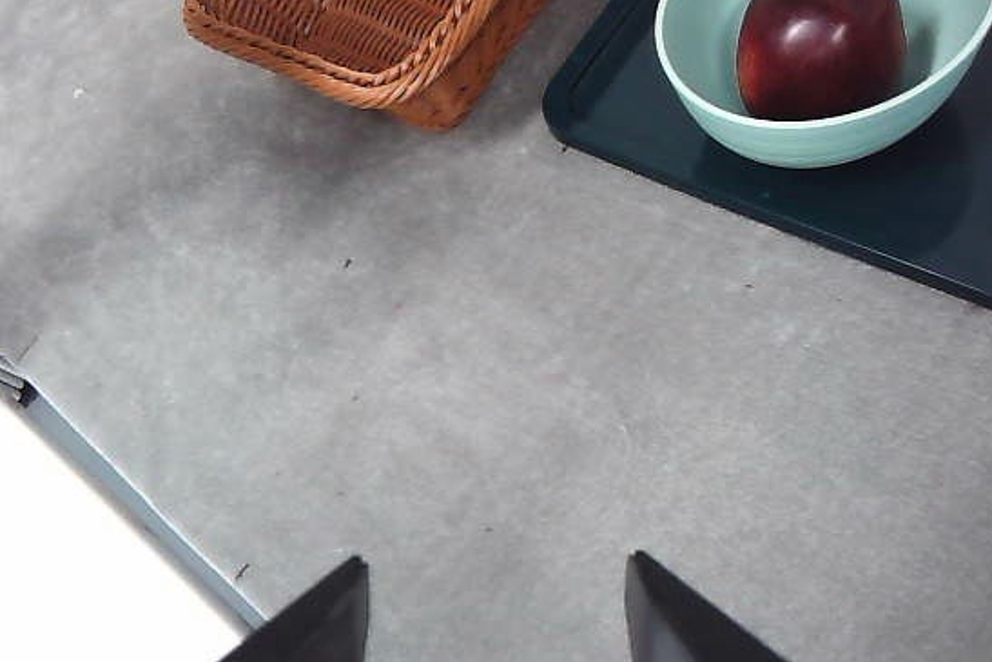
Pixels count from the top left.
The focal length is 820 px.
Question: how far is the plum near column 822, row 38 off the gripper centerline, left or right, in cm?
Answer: right 11.7cm

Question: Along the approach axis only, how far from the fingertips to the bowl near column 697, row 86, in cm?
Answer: 24.8cm

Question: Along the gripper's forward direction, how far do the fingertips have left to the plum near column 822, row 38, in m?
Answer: 0.213m

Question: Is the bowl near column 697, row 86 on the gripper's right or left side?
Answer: right

